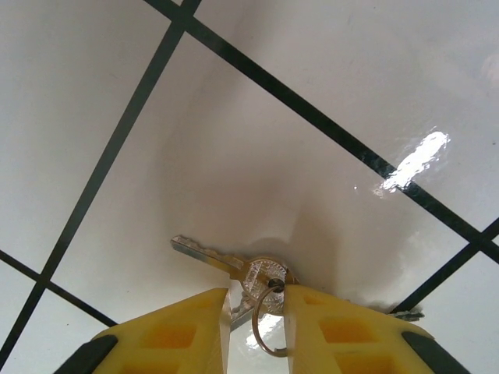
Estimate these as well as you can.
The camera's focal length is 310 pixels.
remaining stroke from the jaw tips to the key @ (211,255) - 1cm
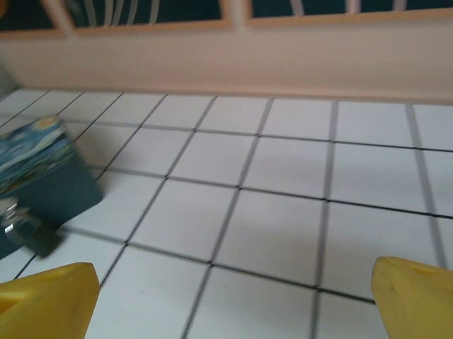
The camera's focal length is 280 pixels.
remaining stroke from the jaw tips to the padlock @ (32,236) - 17cm
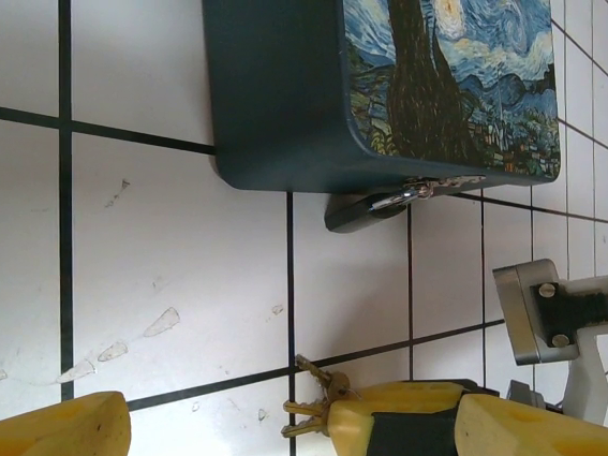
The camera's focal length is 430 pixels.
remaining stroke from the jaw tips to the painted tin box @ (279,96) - 8cm
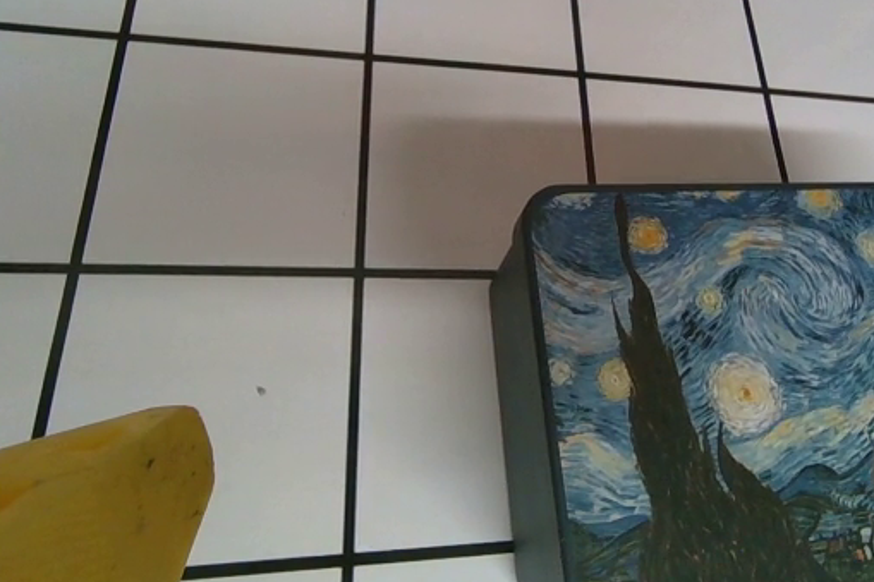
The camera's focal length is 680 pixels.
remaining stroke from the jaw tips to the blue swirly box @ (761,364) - 9cm
